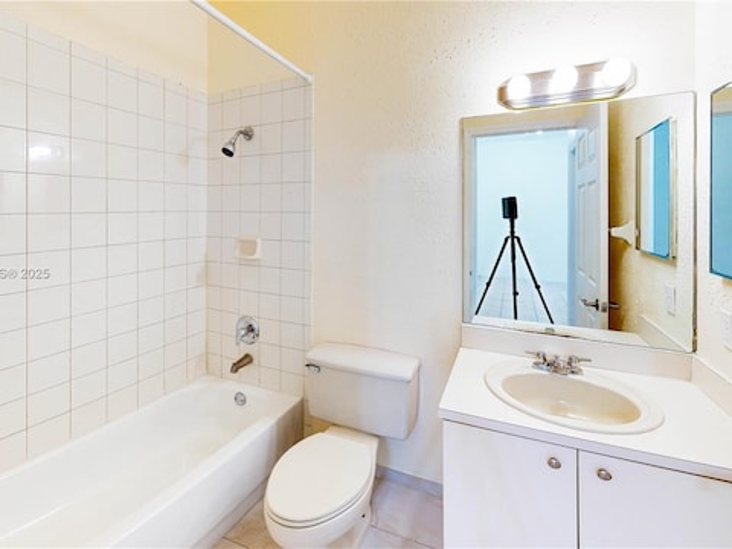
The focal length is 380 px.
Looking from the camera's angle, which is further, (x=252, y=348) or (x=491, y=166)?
(x=252, y=348)

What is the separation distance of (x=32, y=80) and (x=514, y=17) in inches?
75.8

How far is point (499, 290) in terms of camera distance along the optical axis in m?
1.66

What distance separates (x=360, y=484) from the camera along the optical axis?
1.39 meters

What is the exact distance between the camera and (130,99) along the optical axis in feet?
5.84

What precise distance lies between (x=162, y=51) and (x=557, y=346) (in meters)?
2.39

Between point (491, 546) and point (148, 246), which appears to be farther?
point (148, 246)

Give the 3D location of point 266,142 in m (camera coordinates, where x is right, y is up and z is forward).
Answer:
(-0.55, 0.72, 2.03)

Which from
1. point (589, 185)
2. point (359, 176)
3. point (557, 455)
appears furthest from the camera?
point (359, 176)

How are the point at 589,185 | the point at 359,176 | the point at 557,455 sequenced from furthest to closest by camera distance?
the point at 359,176, the point at 589,185, the point at 557,455

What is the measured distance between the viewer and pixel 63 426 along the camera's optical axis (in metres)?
1.56

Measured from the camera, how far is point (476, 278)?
1684 mm

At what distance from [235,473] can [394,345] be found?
886 millimetres

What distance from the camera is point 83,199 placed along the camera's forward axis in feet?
5.26

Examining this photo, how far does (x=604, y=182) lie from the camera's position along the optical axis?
58.2 inches

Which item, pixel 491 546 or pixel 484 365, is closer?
pixel 491 546

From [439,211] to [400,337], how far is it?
0.62 metres

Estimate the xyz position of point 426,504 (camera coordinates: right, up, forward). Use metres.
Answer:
(0.27, -1.07, 1.79)

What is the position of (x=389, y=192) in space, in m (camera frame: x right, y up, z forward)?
(0.10, 0.38, 1.80)

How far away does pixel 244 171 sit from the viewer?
2.10 meters

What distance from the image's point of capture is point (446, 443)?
3.85 feet

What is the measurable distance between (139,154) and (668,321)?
2371 millimetres

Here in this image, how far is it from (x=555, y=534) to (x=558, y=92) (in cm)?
146
